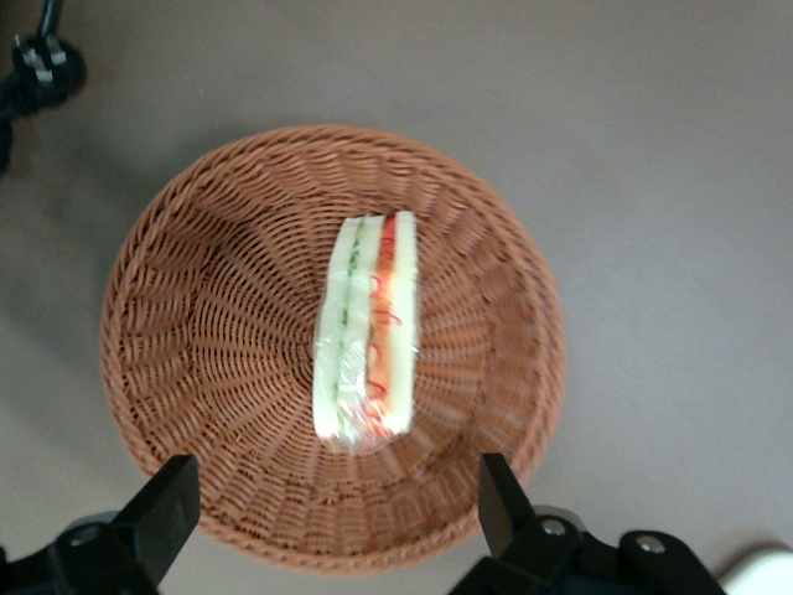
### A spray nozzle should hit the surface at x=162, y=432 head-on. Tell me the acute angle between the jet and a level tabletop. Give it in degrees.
26 degrees.

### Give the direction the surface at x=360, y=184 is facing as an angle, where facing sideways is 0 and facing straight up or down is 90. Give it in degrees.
29 degrees.

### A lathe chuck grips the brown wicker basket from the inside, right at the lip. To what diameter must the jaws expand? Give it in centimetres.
27 cm.

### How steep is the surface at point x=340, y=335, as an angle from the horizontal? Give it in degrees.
47 degrees.

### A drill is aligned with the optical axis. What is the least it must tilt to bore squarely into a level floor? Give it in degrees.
9 degrees.

